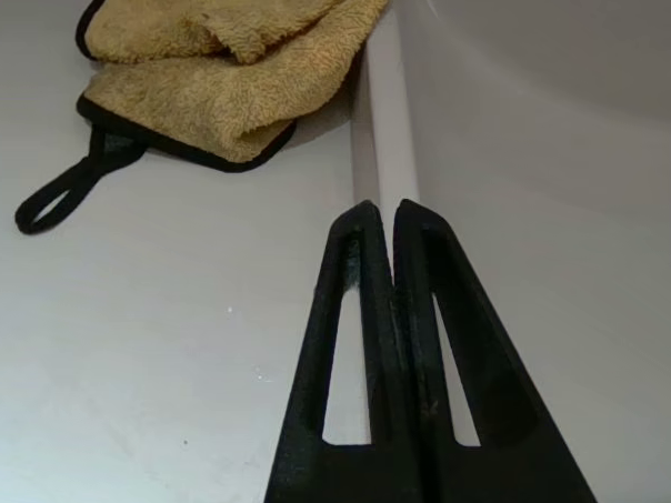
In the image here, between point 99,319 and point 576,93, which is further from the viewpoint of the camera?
point 576,93

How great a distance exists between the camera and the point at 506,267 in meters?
0.38

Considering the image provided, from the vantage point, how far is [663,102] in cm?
46.5

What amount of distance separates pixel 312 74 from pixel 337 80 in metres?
0.01

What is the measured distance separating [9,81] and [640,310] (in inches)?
14.11

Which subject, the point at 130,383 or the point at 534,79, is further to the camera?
the point at 534,79

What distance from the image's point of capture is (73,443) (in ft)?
0.88

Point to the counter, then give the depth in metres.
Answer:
(56, 404), 0.278 metres

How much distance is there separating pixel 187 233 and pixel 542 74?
26.1 centimetres

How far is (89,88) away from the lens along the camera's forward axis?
1.171 feet

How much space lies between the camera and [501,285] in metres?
0.37

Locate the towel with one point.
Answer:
[222, 60]

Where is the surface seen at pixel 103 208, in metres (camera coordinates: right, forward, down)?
(-0.109, 0.336, -0.020)

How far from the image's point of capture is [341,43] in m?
0.32

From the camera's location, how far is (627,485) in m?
0.31

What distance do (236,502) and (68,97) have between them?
237mm

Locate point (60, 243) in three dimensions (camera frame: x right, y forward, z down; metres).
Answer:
(-0.125, 0.324, -0.004)

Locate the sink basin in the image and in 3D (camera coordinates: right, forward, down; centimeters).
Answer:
(667, 382), at (16.1, 34.8, 6.4)

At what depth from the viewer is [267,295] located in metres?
0.31
